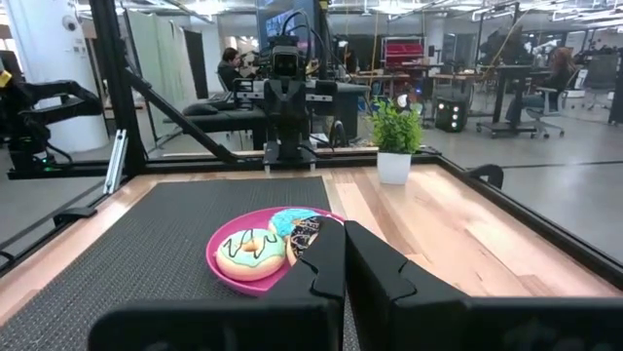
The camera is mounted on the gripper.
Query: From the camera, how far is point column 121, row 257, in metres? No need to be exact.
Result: around 0.42 m
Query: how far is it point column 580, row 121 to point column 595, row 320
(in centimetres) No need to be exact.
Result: around 460 cm
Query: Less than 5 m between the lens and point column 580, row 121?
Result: yes
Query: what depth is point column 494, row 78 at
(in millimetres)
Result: around 3628 mm
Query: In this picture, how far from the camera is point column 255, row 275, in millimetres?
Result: around 355 mm
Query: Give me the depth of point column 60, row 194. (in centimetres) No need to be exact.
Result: around 67 cm
